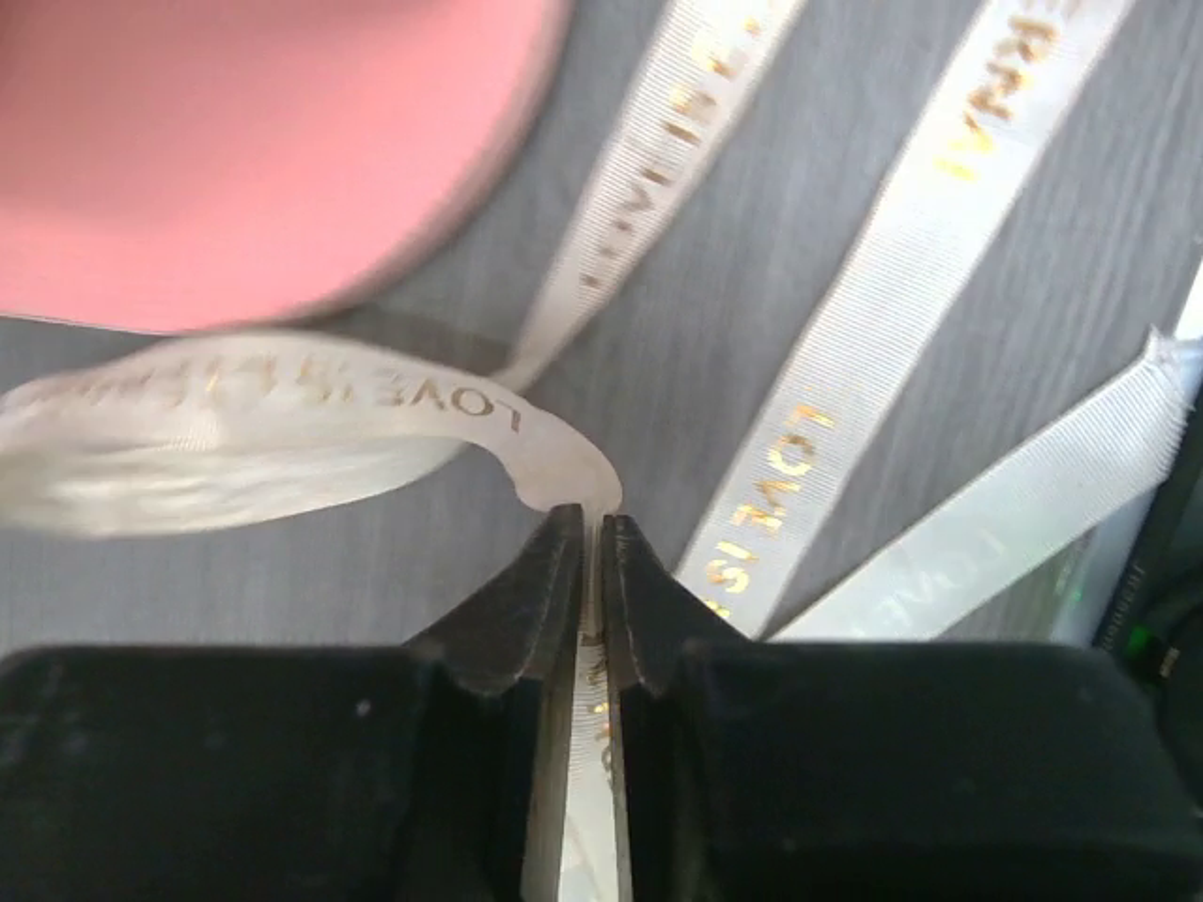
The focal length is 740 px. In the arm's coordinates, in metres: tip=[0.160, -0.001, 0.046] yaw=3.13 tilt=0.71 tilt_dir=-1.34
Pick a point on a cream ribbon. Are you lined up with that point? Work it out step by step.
Cream ribbon: at (1025, 57)
Going straight down, the gripper lands at: (590, 538)
Gap right in the picture ≈ 0.083 m
Gap up in the picture ≈ 0.097 m
Picture right, in the arm's axes = (cos(yaw), sin(yaw)) = (cos(3.13), sin(3.13)) = (-1.000, 0.012)
Picture up, in the arm's axes = (-sin(yaw), cos(yaw)) = (-0.012, -1.000)
Move = gap right × picture right + gap up × picture up = 0.083 × (-1.000, 0.012) + 0.097 × (-0.012, -1.000) = (-0.084, -0.096) m
Target = tip + move = (0.160, -0.001) + (-0.084, -0.096) = (0.076, -0.097) m
Distance to move = √((-0.084)² + (-0.096)²) = 0.128 m
Lined up (within 0.02 m)? 0.128 ≥ 0.02, so no
